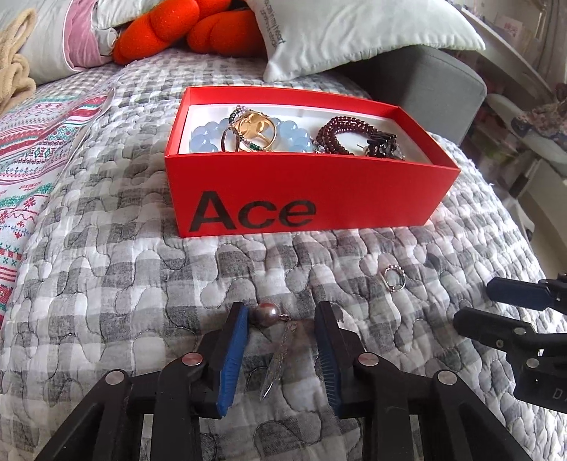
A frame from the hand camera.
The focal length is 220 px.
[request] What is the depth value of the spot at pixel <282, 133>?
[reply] About 0.160 m.
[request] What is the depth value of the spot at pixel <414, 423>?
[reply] About 0.094 m.
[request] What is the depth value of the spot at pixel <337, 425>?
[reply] About 0.093 m.
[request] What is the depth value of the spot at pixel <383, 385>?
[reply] About 0.062 m.
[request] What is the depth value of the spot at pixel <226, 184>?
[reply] About 0.125 m.
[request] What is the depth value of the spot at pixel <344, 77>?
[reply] About 0.477 m.
